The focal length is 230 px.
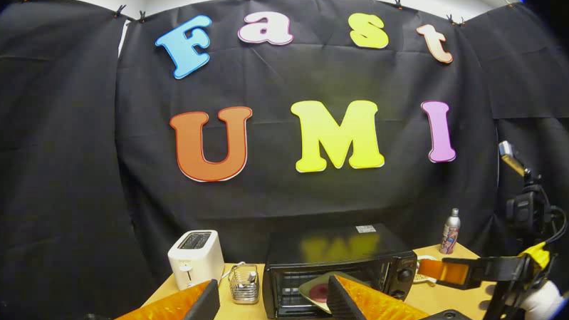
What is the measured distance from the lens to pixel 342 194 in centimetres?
77.5

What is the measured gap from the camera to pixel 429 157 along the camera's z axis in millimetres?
785

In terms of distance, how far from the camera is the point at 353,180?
0.78m

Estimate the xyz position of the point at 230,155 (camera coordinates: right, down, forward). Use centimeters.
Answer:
(-18.7, -2.2, 77.4)

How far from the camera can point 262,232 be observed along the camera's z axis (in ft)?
2.48

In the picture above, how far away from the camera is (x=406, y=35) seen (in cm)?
80.3

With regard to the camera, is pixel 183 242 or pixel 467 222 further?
pixel 467 222

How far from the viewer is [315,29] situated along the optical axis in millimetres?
795

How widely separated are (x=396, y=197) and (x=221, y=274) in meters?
0.69

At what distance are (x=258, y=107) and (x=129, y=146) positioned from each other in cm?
52.8

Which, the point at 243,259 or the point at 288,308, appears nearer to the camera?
the point at 288,308

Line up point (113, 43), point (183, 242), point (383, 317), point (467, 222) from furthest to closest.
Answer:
point (467, 222) → point (113, 43) → point (183, 242) → point (383, 317)

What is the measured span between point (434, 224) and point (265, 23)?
3.868 feet

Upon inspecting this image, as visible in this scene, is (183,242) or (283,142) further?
(283,142)

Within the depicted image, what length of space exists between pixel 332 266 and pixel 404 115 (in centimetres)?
73.1

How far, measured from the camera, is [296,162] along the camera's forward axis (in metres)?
0.79

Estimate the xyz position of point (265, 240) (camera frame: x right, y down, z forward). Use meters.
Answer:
(-0.067, 0.321, 0.753)

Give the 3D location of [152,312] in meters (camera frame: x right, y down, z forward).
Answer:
(-0.067, 0.085, 0.075)

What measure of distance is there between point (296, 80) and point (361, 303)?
32.13 inches

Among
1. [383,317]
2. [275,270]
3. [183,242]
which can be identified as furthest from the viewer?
[183,242]

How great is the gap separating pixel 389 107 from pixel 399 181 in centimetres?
32.7

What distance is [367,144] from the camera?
800 mm

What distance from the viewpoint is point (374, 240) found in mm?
463
